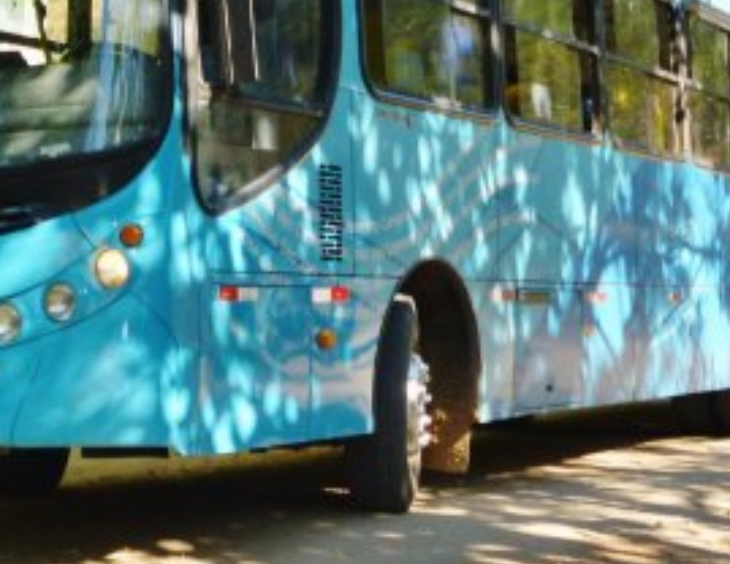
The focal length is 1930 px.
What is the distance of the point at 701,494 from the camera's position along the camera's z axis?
10.4m

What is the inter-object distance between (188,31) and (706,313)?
7.03 m

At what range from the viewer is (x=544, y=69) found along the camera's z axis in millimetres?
10414

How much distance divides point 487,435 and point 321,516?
19.1 feet

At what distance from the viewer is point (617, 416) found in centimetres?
1688

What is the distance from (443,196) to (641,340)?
3.16 m

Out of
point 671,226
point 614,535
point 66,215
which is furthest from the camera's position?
point 671,226

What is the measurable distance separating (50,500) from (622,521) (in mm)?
2785

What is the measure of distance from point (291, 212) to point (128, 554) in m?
1.54

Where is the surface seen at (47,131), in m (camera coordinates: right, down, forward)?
(-1.13, -0.53, 6.81)

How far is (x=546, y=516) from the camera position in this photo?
30.6ft

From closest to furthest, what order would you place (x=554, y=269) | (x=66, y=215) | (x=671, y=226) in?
1. (x=66, y=215)
2. (x=554, y=269)
3. (x=671, y=226)

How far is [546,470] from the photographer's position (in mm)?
11704

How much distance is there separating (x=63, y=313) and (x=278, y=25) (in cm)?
166

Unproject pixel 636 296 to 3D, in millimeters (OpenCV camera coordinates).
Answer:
(1631, 85, 11768)

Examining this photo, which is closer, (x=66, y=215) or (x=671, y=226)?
(x=66, y=215)

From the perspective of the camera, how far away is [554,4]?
10648mm

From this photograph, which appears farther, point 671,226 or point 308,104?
point 671,226

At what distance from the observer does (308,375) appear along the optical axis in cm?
781

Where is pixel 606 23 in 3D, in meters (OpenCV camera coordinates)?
(1.43, -1.53, 11.41)

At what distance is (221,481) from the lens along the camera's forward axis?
10.6 m

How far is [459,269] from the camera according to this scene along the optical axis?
364 inches

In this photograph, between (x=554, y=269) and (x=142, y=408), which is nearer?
(x=142, y=408)
